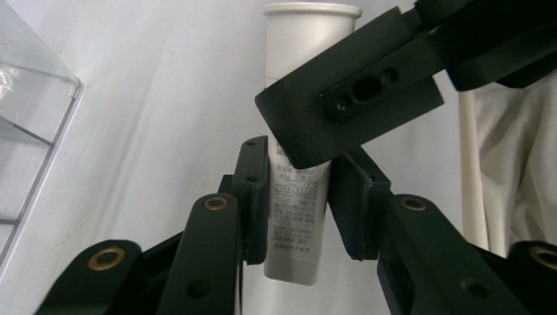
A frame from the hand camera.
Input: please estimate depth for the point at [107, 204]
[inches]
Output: It's about 5.9 in away.
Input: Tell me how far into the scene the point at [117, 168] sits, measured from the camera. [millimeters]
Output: Around 157 mm.
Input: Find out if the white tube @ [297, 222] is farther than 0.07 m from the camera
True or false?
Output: True.
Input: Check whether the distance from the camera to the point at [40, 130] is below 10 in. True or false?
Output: True.
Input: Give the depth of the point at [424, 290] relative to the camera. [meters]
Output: Looks like 0.054 m.
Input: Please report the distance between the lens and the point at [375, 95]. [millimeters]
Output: Looks like 60 mm.
